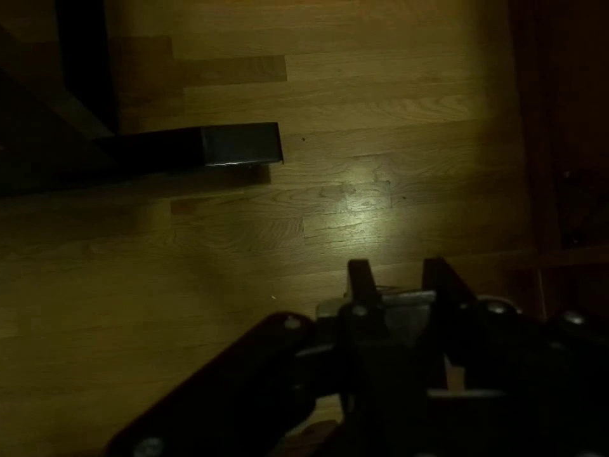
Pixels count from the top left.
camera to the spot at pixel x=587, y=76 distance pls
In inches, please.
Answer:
About 31 in
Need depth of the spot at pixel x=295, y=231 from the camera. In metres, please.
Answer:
About 0.94 m
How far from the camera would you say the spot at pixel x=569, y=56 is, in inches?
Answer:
About 33 in
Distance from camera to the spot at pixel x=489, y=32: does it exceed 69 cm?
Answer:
Yes
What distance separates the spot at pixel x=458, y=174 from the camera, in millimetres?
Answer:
About 974 mm
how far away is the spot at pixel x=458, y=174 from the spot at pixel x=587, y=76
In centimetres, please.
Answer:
About 29 cm
